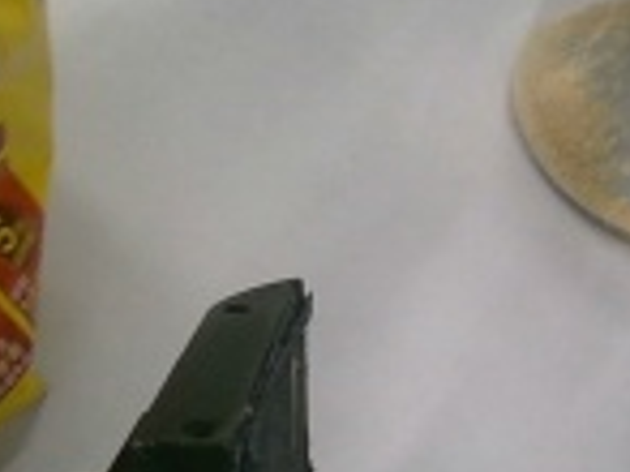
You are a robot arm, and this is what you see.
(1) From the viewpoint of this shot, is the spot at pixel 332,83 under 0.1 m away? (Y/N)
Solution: N
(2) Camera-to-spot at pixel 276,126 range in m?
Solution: 0.211 m
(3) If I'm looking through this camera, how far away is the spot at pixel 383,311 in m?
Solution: 0.190 m
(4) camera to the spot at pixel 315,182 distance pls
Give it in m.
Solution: 0.205 m
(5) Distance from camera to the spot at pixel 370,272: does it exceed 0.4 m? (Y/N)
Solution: N
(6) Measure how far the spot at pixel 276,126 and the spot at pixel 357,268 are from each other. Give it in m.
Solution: 0.039 m
